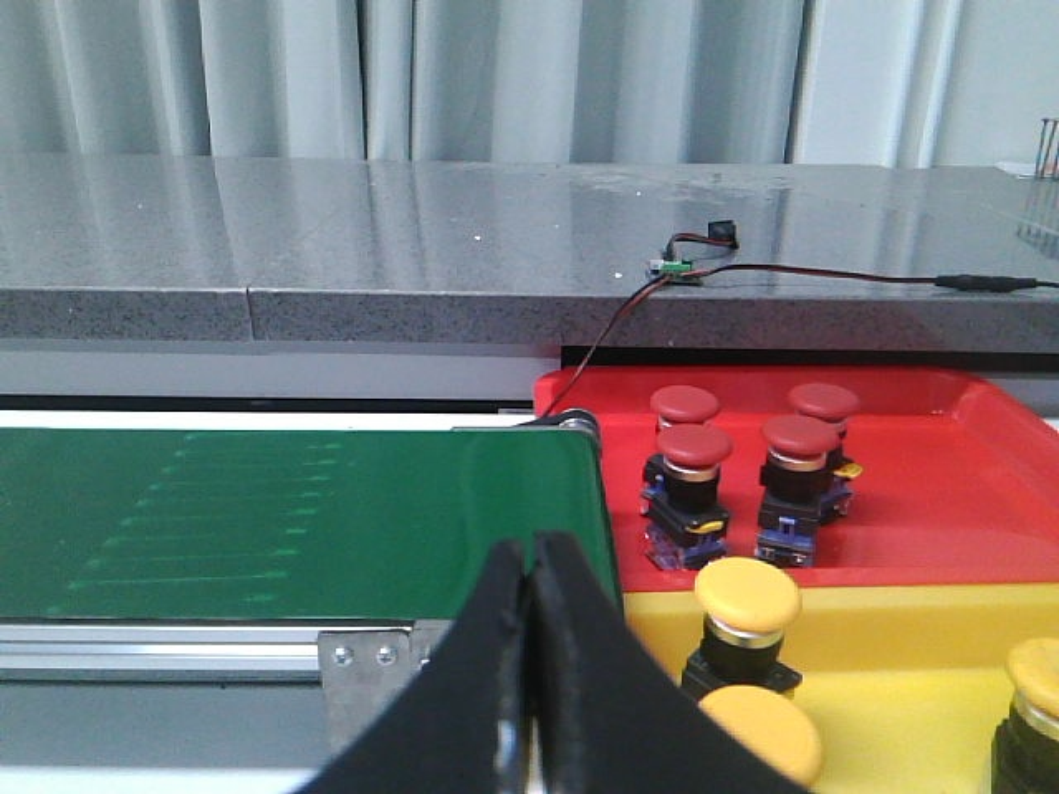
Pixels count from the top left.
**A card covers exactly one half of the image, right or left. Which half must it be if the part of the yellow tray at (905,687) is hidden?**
right

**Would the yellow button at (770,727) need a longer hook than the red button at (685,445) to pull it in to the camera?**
no

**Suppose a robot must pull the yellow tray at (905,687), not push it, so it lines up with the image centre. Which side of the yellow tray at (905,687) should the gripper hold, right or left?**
left

